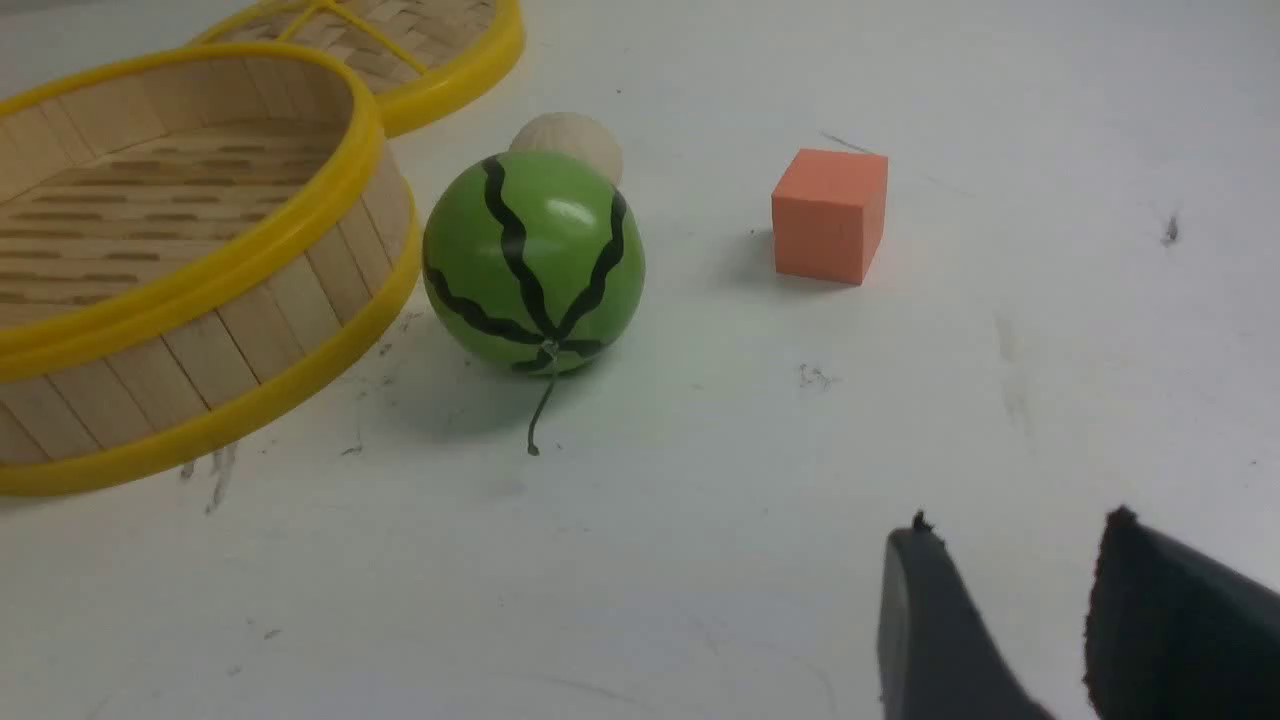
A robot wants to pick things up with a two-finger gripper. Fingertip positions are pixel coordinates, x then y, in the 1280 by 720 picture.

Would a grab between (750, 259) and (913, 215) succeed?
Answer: Yes

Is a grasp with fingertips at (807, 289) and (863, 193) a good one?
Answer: Yes

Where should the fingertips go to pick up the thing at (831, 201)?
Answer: [[763, 230], [910, 247]]

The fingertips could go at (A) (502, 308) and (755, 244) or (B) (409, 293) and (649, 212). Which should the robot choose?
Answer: B

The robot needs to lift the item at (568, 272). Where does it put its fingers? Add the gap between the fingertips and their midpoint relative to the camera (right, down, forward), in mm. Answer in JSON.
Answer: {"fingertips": [[409, 271], [661, 250]], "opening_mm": 87, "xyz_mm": [-42, -38, 299]}

